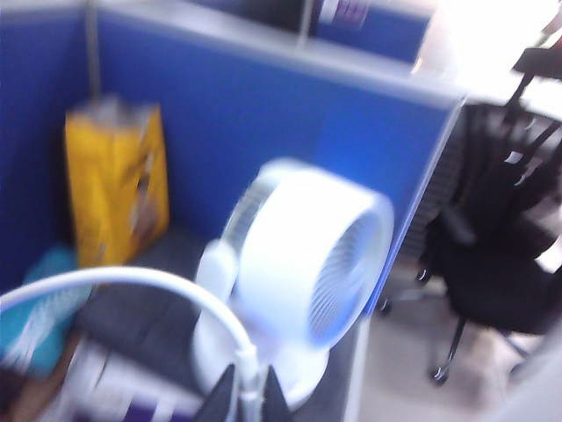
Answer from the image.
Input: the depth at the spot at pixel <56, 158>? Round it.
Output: 67 centimetres.
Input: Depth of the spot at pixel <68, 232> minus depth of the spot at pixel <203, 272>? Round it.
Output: 29 centimetres.
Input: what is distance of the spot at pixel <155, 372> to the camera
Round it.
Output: 55 centimetres.
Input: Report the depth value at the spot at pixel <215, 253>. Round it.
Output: 46 centimetres.
